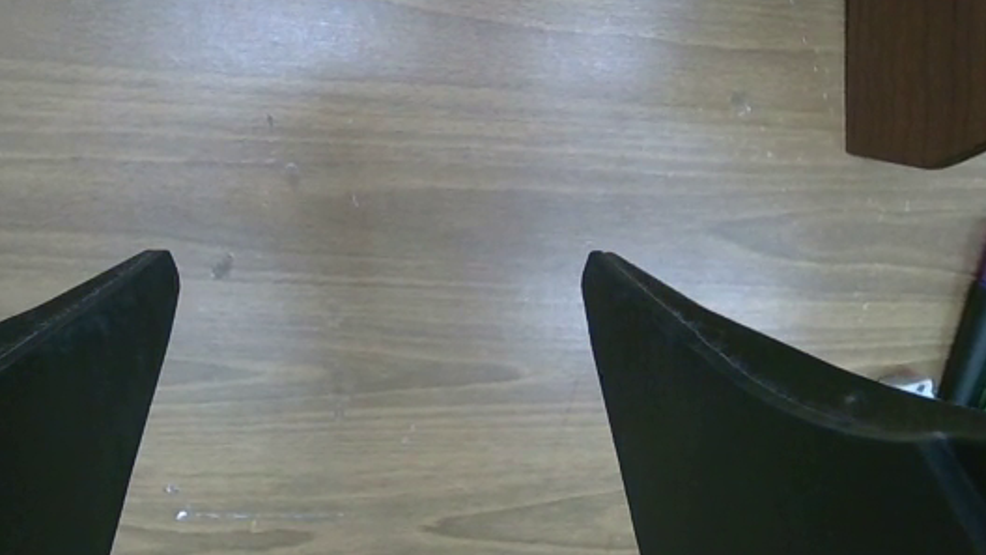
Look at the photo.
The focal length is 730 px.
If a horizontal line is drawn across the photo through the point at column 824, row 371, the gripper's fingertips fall above it.
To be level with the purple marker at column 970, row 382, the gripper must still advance 59 mm.
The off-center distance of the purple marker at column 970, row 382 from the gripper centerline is 265 mm right.
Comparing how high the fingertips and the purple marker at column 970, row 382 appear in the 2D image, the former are higher.
